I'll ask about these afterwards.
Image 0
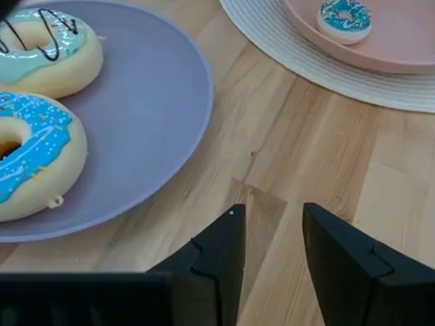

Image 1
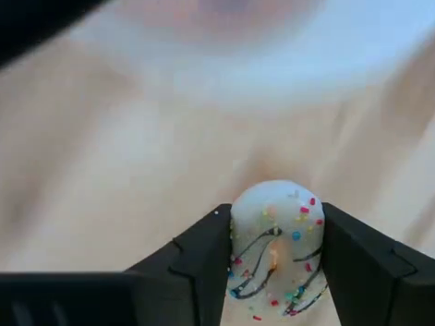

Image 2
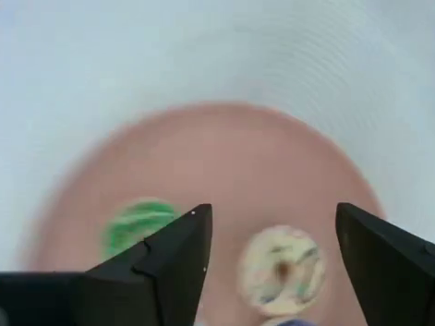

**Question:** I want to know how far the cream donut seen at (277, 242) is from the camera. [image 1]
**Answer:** 92 mm

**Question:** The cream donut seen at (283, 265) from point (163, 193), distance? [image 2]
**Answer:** 79 mm

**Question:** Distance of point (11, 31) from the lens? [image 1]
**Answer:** 183 mm

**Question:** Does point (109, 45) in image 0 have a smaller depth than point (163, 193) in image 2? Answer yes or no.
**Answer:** no

